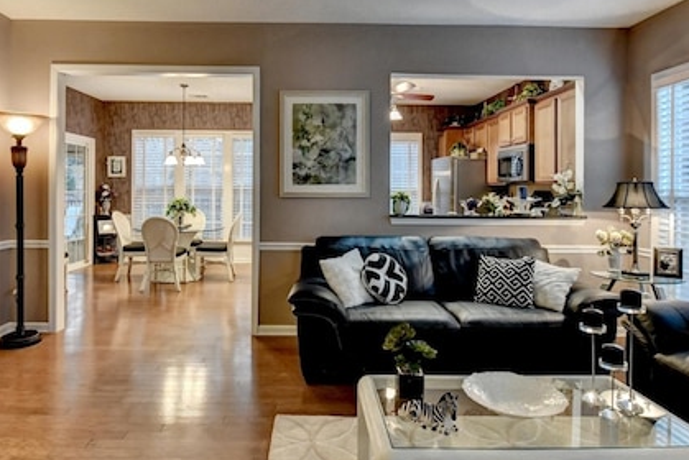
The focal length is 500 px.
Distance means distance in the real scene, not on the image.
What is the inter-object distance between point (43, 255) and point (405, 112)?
5692mm

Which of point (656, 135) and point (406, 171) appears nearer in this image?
point (656, 135)

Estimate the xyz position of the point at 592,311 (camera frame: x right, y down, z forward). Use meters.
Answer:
(1.07, 0.34, 2.21)

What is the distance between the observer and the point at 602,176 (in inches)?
176

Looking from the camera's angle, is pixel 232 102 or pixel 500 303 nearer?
pixel 500 303

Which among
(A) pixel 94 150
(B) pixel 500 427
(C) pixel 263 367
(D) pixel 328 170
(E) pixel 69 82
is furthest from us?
(A) pixel 94 150

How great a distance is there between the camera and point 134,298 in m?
5.77

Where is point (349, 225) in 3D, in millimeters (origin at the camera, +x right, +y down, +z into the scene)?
(43, -49, 4431)

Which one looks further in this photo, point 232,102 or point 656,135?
point 232,102

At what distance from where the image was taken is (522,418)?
2.07 meters

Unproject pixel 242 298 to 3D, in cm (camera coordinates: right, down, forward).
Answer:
(-118, 77, 583)

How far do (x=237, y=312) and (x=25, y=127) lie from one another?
2.54 meters

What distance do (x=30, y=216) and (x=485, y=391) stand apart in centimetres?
402

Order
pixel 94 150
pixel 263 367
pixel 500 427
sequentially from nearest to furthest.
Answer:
pixel 500 427 < pixel 263 367 < pixel 94 150

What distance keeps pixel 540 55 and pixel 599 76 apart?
0.57 m

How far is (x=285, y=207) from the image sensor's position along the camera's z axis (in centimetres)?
439

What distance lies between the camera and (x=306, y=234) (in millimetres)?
4413

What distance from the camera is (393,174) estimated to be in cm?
819

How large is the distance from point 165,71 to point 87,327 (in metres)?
2.40

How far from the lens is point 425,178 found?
8221 millimetres

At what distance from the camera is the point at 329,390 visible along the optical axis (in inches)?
130

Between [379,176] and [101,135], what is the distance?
562cm

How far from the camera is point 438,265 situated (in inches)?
157
